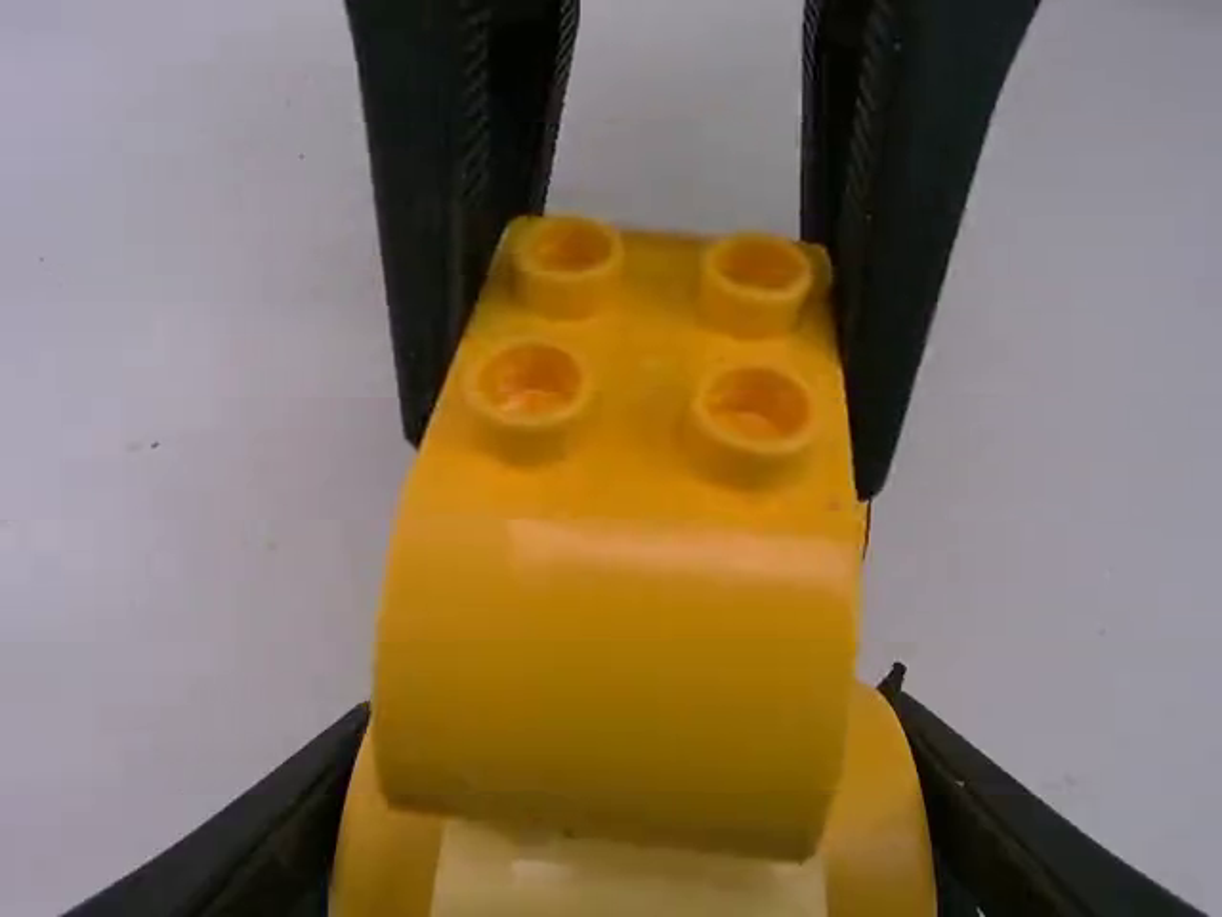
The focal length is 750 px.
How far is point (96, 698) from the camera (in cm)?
10.8
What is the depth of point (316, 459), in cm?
13.3
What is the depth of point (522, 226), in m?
0.068
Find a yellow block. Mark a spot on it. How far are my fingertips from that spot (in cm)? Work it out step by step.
Where the fingertips would meet: pixel (631, 736), depth: about 9.5 cm
Yellow block: pixel (617, 631), depth: about 4.9 cm
Forward = object depth - fingertip depth = 4.9 - 9.5 = -4.6 cm
Right of the fingertips: about -0.1 cm
Down from the fingertips: about -2.4 cm
Total distance = sqrt(forward^2 + right^2 + down^2) = sqrt((-4.6)^2 + (-0.1)^2 + (-2.4)^2) = 5.2 cm
